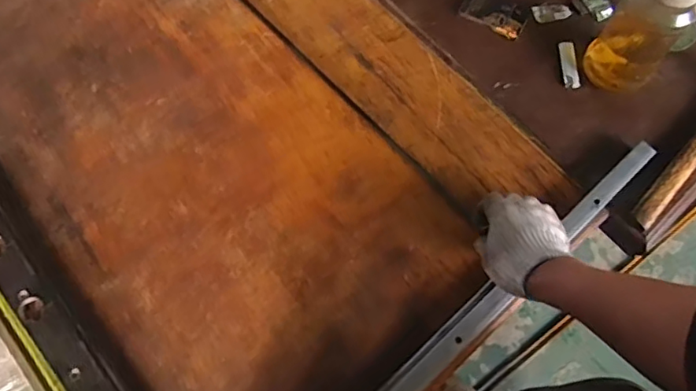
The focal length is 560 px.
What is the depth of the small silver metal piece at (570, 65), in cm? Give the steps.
Opposite edges: (564, 41), (573, 90)
True size ≈ 7.5 cm
Size in the image = √((573 − 564)² + (90 − 41)²) = 50 px
Depth = focal length × true size ÷ size in the image = 560 × 7.5 ÷ 50 = 84.0 cm
